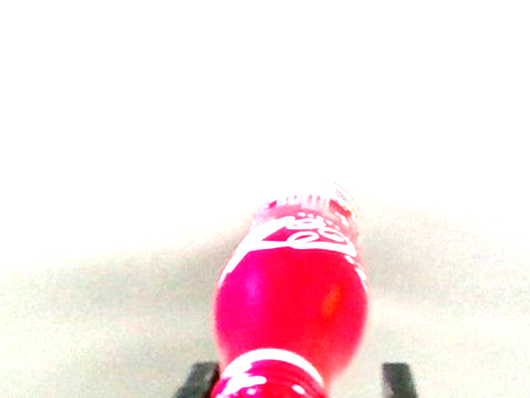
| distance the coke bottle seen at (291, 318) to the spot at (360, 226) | 151 mm |
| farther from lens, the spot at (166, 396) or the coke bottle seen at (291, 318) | the spot at (166, 396) |
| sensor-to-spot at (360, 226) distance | 294 mm |
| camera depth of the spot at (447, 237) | 291 mm |
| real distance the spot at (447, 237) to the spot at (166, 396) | 171 mm |
